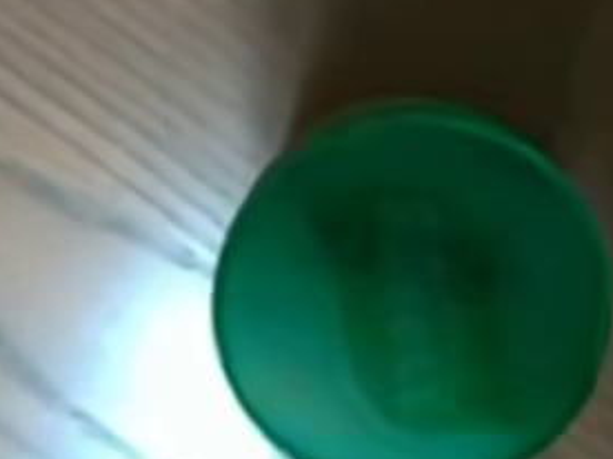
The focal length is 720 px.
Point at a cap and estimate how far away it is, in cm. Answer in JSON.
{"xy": [414, 293], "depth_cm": 11.3}
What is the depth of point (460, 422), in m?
0.118
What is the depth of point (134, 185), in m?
0.195
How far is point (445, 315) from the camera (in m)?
0.114
